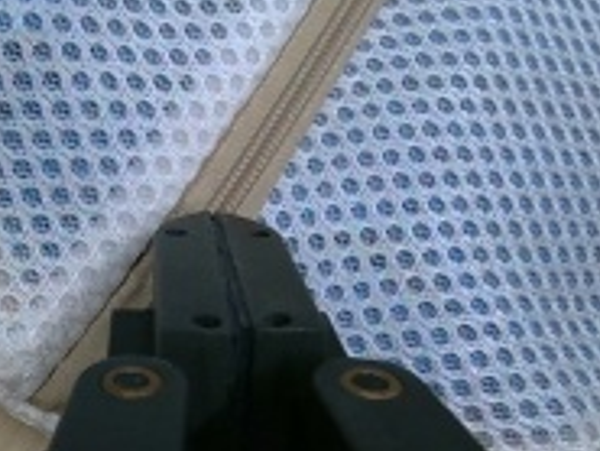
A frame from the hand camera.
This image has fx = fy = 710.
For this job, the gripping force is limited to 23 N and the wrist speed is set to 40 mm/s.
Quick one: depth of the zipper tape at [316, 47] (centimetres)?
12.6 centimetres
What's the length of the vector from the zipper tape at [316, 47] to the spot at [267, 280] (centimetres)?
5.4 centimetres
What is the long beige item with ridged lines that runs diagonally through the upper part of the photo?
A zipper
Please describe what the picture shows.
The picture shows a dark gripper with its jaws together over a beige zipper that runs between two areas of white mesh fabric with blue showing through the holes.
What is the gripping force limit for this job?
23 N
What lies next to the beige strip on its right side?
A white mesh fabric with blue showing through its holes lies to the right of the beige strip.
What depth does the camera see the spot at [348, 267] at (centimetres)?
10.9 centimetres
